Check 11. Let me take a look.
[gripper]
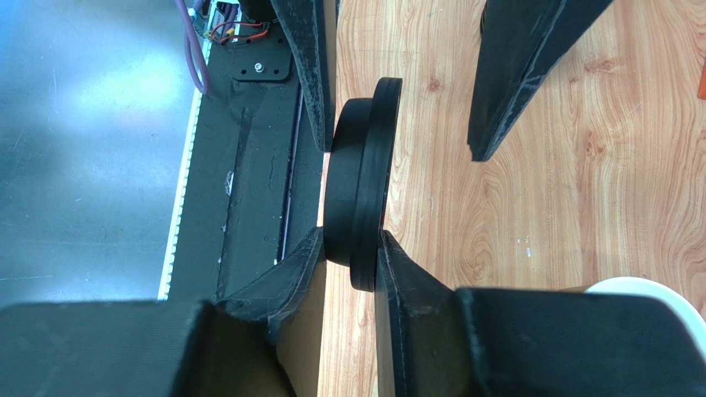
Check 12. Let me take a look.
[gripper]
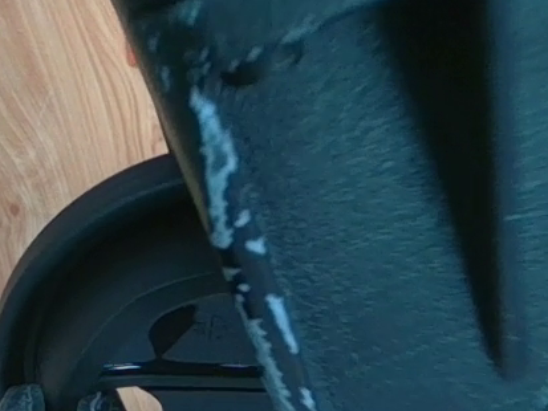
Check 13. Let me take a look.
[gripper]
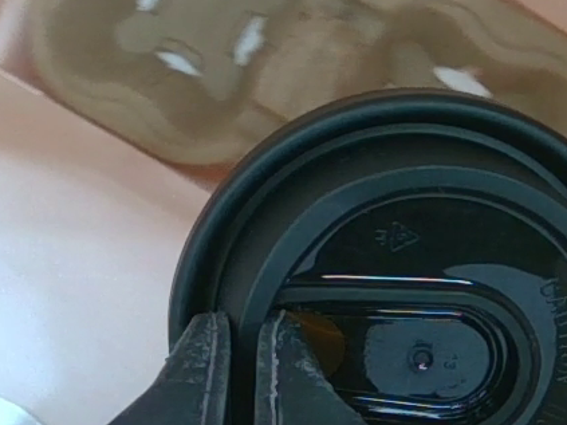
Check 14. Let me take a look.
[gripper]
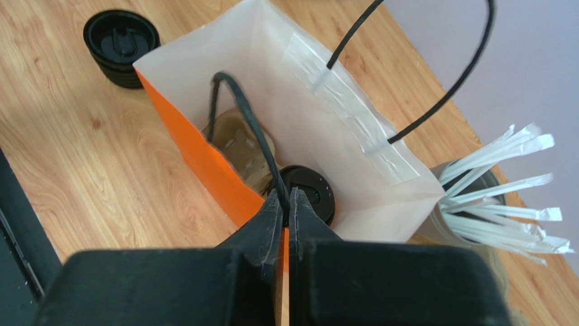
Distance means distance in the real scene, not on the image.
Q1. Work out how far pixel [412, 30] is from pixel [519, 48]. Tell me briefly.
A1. Roughly 19.4 centimeters in a straight line.

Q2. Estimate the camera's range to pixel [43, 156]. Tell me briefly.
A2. Close to 39.9 centimeters.

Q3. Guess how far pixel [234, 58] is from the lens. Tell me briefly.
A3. Depth: 28.5 centimeters.

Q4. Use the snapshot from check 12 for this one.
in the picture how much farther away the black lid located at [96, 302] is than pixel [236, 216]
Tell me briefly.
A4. The gap is 4.4 centimeters.

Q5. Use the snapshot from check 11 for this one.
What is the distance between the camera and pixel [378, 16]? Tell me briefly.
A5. Close to 41.6 centimeters.

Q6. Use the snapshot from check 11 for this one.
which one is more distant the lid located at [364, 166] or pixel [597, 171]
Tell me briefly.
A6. That would be pixel [597, 171].

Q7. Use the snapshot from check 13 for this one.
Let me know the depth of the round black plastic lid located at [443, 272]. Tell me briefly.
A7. Looks like 14.7 centimeters.

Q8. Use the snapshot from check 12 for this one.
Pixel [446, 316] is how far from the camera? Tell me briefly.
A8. 9.9 centimeters or so.

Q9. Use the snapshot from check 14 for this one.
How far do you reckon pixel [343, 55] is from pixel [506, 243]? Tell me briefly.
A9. approx 39.7 centimeters

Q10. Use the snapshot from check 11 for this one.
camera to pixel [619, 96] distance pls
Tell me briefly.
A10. 35.7 centimeters.

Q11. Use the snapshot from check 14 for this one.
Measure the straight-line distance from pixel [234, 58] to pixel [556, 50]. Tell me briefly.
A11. ~45.9 centimeters

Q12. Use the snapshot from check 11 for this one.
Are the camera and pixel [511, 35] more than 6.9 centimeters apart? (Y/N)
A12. Y

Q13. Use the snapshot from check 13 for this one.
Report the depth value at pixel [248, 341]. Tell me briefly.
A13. Approximately 13.5 centimeters.

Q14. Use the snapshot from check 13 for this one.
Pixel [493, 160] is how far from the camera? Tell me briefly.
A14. The camera is 14.9 centimeters from pixel [493, 160].

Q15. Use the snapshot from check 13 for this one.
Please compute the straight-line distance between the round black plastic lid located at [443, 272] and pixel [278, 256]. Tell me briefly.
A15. I get 2.8 centimeters.

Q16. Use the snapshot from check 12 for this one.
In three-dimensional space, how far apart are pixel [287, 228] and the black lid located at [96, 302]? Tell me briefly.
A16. Roughly 5.2 centimeters in a straight line.

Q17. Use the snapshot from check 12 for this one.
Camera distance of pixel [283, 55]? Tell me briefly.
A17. About 8.1 centimeters.

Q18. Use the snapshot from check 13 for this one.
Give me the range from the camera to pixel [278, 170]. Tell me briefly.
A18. I'd say 15.1 centimeters.

